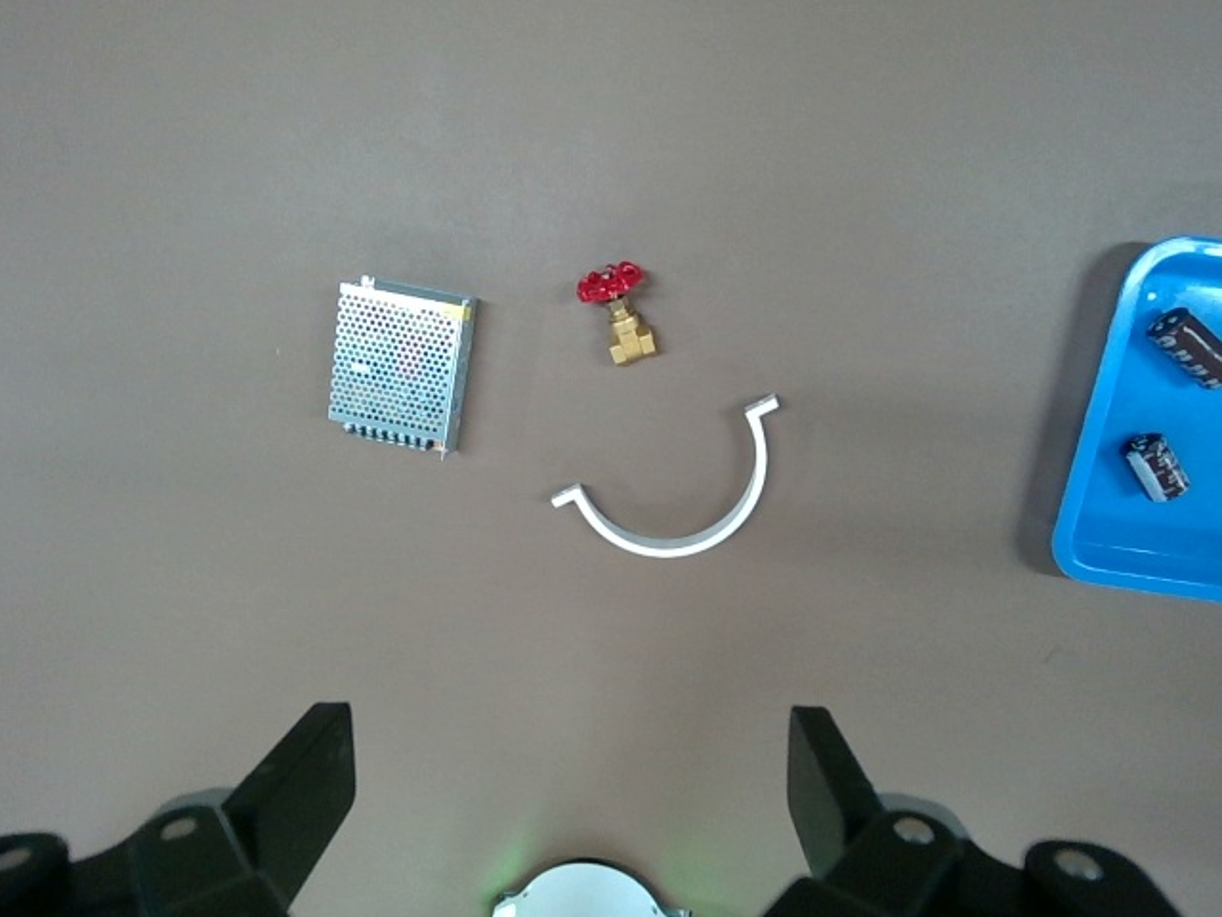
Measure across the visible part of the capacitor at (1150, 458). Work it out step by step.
Physical size ≈ 5.3 cm
Opposite edges: (1137, 436), (1174, 497)
Size in the image = sqrt((1174 - 1137)^2 + (497 - 436)^2) = 71 px
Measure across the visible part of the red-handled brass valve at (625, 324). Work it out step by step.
Physical size ≈ 7.2 cm
Opposite edges: (605, 268), (638, 358)
Size in the image = sqrt((638 - 605)^2 + (358 - 268)^2) = 96 px
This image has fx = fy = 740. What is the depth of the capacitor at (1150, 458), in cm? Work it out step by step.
Distance = focal length * physical size / size in the image = 740 * 5.3 / 71 = 55.2 cm
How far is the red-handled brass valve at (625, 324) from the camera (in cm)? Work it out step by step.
Distance = focal length * physical size / size in the image = 740 * 7.2 / 96 = 55.5 cm
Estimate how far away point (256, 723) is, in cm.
71.5
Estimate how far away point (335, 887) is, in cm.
75.3
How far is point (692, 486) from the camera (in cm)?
62.0
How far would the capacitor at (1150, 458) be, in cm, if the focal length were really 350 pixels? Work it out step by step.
Distance = focal length * physical size / size in the image = 350 * 5.3 / 71 = 26.1 cm
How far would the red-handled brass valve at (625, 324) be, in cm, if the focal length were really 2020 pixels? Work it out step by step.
Distance = focal length * physical size / size in the image = 2020 * 7.2 / 96 = 151.5 cm
